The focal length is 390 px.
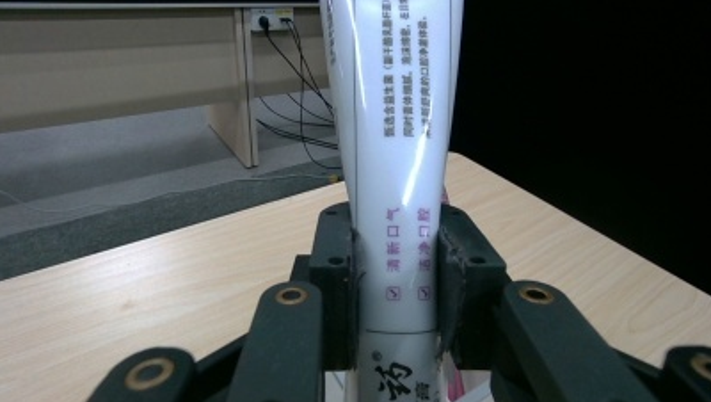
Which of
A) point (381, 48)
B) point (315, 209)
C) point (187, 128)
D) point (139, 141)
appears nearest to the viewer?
point (381, 48)

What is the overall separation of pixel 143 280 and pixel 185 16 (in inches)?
49.57

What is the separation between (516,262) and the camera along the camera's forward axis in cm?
42.2

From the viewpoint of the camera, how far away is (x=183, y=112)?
7.244 ft

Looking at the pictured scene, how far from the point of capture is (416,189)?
8.7cm

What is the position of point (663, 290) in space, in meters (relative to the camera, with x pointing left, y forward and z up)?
(-0.330, 0.405, -0.096)

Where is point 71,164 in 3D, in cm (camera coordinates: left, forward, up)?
(122.9, 167.5, 15.8)

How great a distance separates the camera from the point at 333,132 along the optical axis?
215.5cm

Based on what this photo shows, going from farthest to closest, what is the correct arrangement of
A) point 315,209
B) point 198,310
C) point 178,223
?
point 178,223 → point 315,209 → point 198,310

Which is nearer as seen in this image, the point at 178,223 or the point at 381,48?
the point at 381,48

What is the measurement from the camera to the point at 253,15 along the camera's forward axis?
1.433m

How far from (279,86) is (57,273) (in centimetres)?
142.3

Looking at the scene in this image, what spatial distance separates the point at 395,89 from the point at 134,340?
1.046 ft

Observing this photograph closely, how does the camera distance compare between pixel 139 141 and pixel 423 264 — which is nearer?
pixel 423 264

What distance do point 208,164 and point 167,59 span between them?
530 mm

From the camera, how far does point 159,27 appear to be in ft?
4.269

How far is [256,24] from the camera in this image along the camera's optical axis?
1455 millimetres

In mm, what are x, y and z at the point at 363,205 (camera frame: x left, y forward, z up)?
(-2, 87, -1)

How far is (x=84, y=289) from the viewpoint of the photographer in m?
0.344

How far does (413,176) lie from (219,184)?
1.679 meters

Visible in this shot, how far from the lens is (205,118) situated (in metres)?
2.124

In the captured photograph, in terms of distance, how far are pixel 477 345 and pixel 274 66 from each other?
1.678m

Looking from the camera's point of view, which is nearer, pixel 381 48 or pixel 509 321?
pixel 509 321
